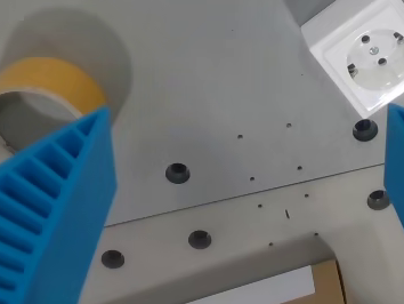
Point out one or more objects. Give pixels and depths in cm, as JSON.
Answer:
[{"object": "white socket", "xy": [374, 60], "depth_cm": 43.2}, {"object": "table", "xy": [219, 10], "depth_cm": 45.4}]

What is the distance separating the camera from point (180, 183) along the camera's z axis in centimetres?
51.8

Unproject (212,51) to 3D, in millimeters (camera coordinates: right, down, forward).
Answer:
(7, -68, 468)

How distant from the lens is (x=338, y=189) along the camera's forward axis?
51.6 centimetres

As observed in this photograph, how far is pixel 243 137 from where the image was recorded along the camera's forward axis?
19.63 inches

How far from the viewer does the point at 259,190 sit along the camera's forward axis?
0.52 meters

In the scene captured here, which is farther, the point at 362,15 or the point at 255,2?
the point at 255,2

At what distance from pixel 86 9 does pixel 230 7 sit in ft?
0.31

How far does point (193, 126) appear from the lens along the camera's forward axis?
0.49 m

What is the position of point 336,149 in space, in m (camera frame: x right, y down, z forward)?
(0.098, -0.002, 0.500)

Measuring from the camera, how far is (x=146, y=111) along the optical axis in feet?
1.61

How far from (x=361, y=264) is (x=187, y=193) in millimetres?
151

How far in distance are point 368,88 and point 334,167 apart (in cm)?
9.9

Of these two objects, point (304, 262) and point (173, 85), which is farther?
point (304, 262)

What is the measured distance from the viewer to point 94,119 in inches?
5.96

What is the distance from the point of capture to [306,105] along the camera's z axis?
0.48 metres

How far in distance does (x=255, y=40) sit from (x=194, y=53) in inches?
1.66
